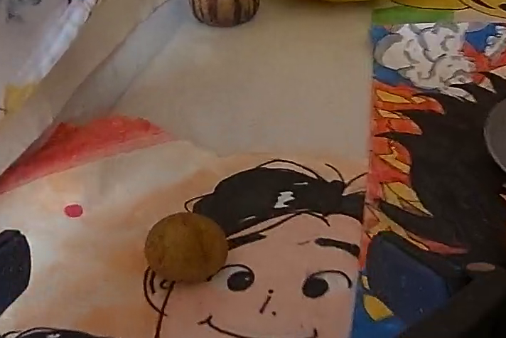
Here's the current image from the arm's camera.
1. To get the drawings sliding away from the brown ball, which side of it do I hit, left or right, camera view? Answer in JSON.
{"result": "left"}
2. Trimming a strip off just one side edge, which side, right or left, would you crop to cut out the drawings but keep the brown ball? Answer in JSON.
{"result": "right"}
